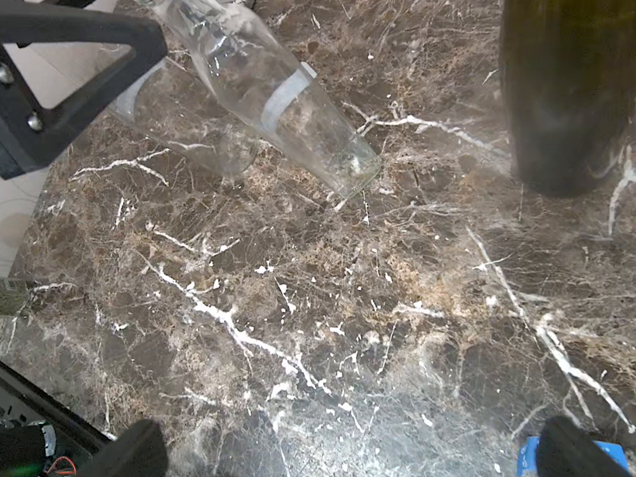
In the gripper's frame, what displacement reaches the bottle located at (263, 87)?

0.058 m to the left, 0.040 m up, 0.201 m forward.

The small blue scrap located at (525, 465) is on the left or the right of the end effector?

Right.

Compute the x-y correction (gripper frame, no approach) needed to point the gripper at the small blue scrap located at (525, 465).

0.123 m to the right, 0.191 m down.

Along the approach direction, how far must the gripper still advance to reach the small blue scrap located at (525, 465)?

About 0.119 m.

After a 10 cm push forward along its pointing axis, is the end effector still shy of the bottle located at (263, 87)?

Yes.

